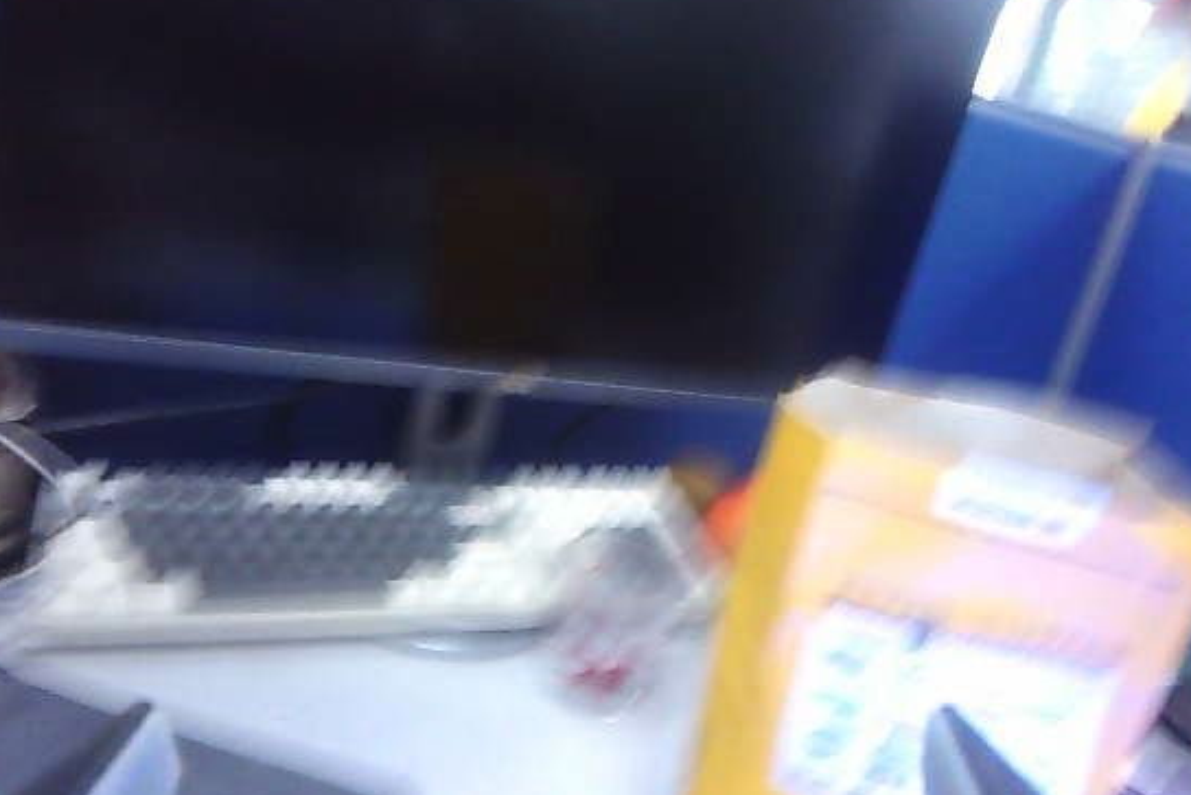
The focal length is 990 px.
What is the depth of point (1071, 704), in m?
0.398
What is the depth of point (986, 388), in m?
1.021
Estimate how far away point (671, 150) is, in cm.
64.8
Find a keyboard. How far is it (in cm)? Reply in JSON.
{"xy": [305, 548], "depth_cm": 63.2}
